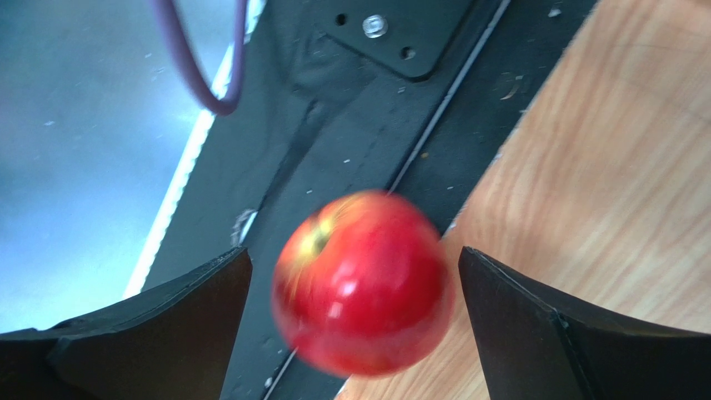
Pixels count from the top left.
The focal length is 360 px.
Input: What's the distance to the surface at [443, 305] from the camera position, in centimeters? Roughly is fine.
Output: Approximately 13 cm.
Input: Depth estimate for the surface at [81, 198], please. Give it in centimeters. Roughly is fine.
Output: Approximately 27 cm.
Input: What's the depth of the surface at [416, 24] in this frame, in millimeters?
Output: Approximately 170 mm.
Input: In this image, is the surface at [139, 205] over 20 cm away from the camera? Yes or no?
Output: Yes.
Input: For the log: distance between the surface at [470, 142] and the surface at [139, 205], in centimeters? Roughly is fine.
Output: Approximately 22 cm.
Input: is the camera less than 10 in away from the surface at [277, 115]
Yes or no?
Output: Yes.
